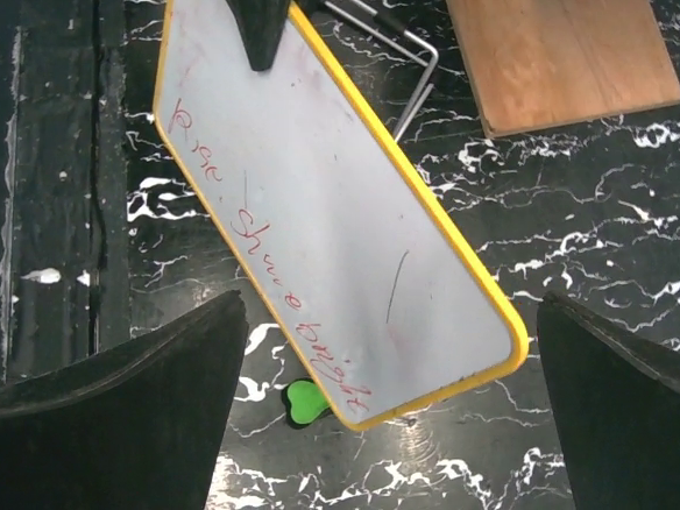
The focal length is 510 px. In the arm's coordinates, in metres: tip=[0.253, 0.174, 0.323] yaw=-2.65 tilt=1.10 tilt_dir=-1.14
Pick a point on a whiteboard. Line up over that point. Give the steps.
Whiteboard: at (391, 309)
Where the gripper would land: (346, 326)
Gap right in the image: about 0.024 m
Gap up in the image: about 0.006 m
Image right, in the arm's axes = (cos(yaw), sin(yaw)) = (cos(-2.65), sin(-2.65)) = (-0.882, -0.472)
Image up, in the arm's axes = (-sin(yaw), cos(yaw)) = (0.472, -0.882)
Move = gap right * image right + gap up * image up = 0.024 * (-0.882, -0.472) + 0.006 * (0.472, -0.882) = (-0.018, -0.017) m
Goal = tip + move = (0.253, 0.174) + (-0.018, -0.017) = (0.235, 0.157) m
Length of the move = sqrt((-0.018)^2 + (-0.017)^2) = 0.025 m
Lined up to begin with (within 0.02 m)? 0.025 >= 0.02, so no
